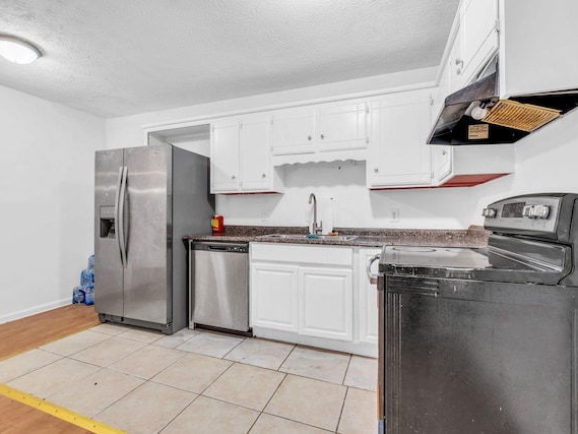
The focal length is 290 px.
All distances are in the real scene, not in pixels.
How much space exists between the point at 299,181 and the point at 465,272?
2.31 m

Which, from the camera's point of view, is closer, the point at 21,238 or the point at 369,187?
the point at 369,187

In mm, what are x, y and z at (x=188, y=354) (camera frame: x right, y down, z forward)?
(-839, 1139, 2382)

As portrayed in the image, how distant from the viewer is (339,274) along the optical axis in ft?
7.78

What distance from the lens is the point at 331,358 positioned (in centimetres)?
235

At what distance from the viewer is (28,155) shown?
323 centimetres

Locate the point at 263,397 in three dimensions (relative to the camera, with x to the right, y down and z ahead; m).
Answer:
(-0.16, 1.15, 1.83)

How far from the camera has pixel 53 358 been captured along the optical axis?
89.2 inches

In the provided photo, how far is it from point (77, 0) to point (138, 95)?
155 cm

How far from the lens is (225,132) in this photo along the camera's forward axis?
10.2ft

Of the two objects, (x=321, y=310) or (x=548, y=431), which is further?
(x=321, y=310)

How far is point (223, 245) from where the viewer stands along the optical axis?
9.08ft

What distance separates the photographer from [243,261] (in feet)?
8.83

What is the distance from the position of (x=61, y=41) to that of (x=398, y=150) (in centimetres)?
290

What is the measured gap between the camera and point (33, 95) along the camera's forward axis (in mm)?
3264

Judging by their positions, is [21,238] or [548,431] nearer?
[548,431]

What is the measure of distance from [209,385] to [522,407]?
5.66 ft

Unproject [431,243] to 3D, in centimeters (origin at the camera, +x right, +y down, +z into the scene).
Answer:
(109, 20, 226)

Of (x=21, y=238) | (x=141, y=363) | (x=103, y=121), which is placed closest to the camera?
(x=141, y=363)

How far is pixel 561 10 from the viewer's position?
897 mm

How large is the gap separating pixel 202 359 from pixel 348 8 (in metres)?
2.79

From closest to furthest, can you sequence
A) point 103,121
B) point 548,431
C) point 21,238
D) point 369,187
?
point 548,431, point 369,187, point 21,238, point 103,121

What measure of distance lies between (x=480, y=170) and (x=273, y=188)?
1807mm
